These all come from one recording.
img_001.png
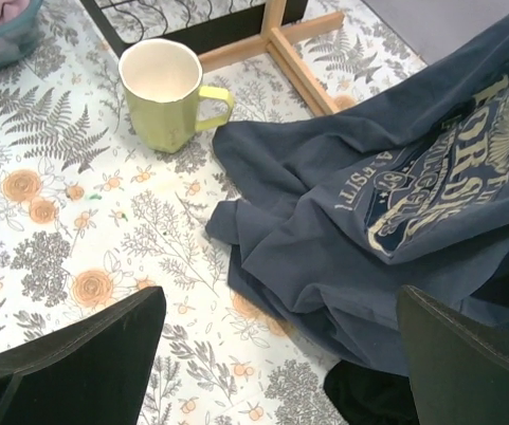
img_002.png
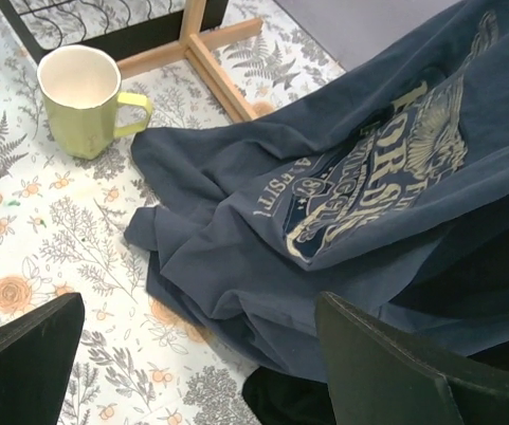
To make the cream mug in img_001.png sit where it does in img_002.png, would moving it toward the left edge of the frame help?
yes
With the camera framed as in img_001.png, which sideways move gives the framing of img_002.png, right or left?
right
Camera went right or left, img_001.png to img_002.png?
right
